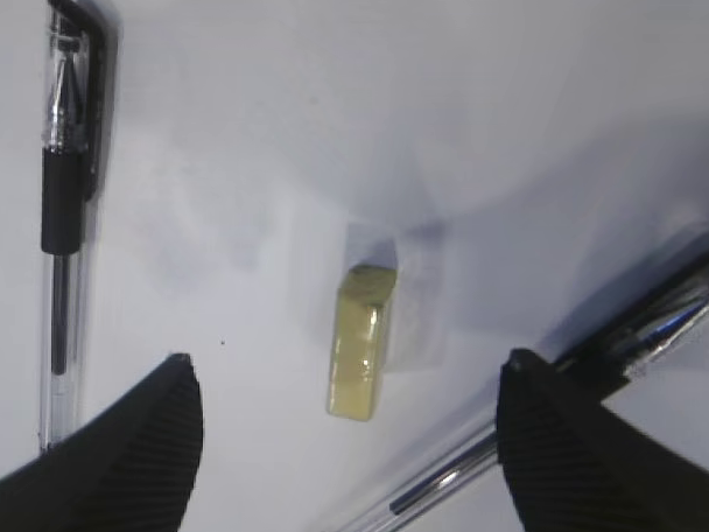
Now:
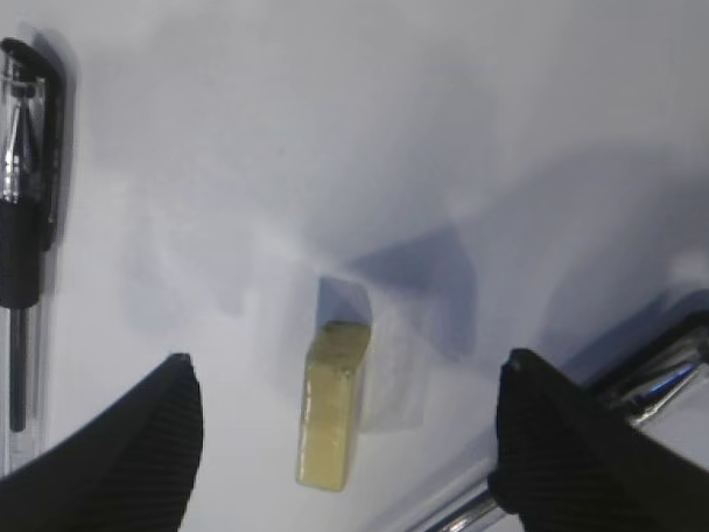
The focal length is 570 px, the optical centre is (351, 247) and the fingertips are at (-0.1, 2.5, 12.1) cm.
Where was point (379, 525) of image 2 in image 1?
[403, 460]
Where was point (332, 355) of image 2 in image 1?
[361, 293]
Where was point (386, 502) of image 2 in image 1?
[408, 438]
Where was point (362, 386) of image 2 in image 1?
[388, 325]
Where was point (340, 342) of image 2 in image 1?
[368, 282]
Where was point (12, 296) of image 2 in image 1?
[56, 243]
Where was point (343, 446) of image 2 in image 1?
[371, 377]
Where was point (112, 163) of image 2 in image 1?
[151, 117]
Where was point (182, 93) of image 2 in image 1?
[219, 49]
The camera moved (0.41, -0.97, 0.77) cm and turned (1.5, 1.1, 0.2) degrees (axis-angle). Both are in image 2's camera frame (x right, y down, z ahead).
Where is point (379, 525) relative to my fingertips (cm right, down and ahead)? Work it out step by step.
Same point in image 1: (403, 460)
Lens distortion: small
Corrected for the turn = (403, 460) rotated by (-1.5, -1.1, -0.2) degrees = (393, 477)
Disparity in y = 477 - 525 = -48 px
Pixels from centre = 477 - 247 = 230 px
Depth = (focal length · move down - pixels from centre · move ahead) / disparity = (570 · (-0.97) - 230 · 0.77) / (-48) = (-552.9 - 177.1) / (-48) = -730 / (-48) = 15.2 cm
Right of the camera = (x - centre x) · depth / focal length = (379 - 351) · 15.2 / 570 = 0.7 cm
Down from the camera = (y - centre y) · depth / focal length = (525 - 247) · 15.2 / 570 = 7.4 cm
From the fingertips = (right, down, depth) - fingertips = (0.7, 7.4, 15.2) - (-0.1, 2.5, 12.1) = (0.8, 4.9, 3.1) cm
Between the fingers? no
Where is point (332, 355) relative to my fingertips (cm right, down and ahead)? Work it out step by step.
Same point in image 1: (361, 293)
Lens distortion: small
Corrected for the turn = (361, 293) rotated by (-1.5, -1.1, -0.2) degrees = (350, 308)
Disparity in y = 308 - 355 = -47 px
Pixels from centre = 308 - 247 = 61 px
Depth = (focal length · move down - pixels from centre · move ahead) / disparity = (570 · (-0.97) - 61 · 0.77) / (-47) = (-552.9 - 46.97) / (-47) = -599.87 / (-47) = 12.8 cm
Right of the camera = (x - centre x) · depth / focal length = (332 - 351) · 12.8 / 570 = -0.4 cm
Down from the camera = (y - centre y) · depth / focal length = (355 - 247) · 12.8 / 570 = 2.4 cm
From the fingertips = (right, down, depth) - fingertips = (-0.4, 2.4, 12.8) - (-0.1, 2.5, 12.1) = (-0.3, -0.1, 0.7) cm
Between the fingers? maybe
